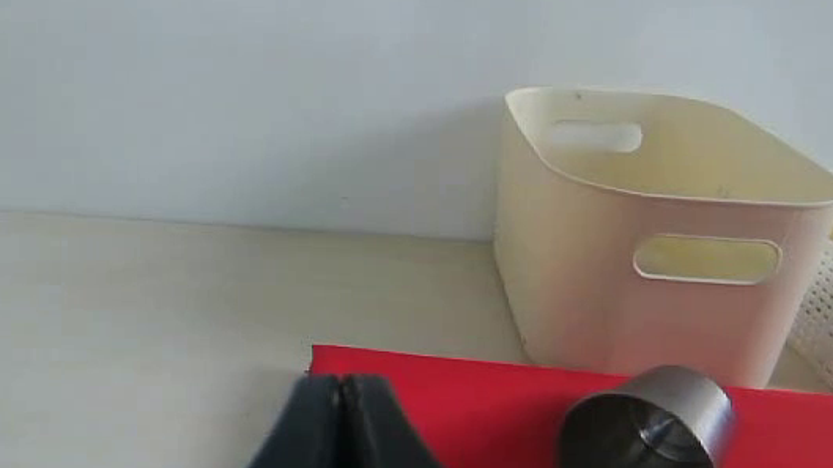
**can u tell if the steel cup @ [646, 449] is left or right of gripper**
right

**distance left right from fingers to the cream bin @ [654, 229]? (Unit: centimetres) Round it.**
17 right

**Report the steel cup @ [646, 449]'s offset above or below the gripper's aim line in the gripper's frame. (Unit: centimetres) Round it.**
19 down

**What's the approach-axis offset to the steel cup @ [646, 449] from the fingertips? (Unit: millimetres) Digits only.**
246

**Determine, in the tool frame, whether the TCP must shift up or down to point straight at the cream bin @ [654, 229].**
down

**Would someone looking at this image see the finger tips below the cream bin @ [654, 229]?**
yes

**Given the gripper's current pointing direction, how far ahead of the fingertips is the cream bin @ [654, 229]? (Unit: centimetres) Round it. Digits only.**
30

